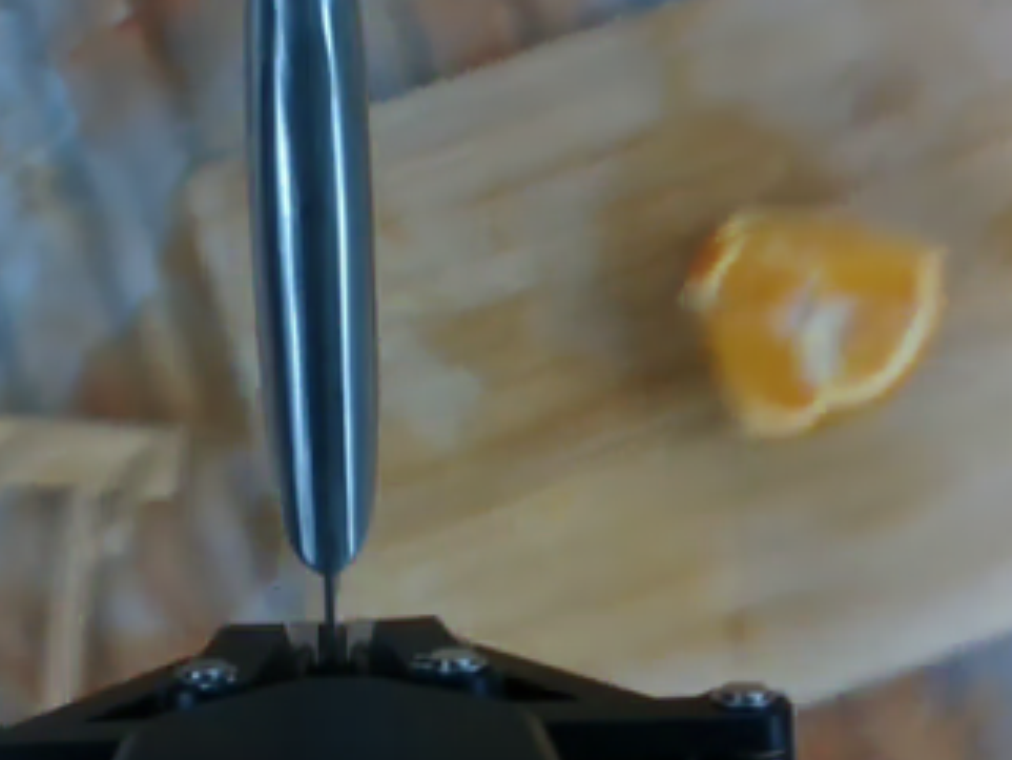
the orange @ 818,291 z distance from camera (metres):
0.43
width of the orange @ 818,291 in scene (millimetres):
75
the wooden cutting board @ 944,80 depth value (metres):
0.46
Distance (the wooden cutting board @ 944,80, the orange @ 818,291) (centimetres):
9
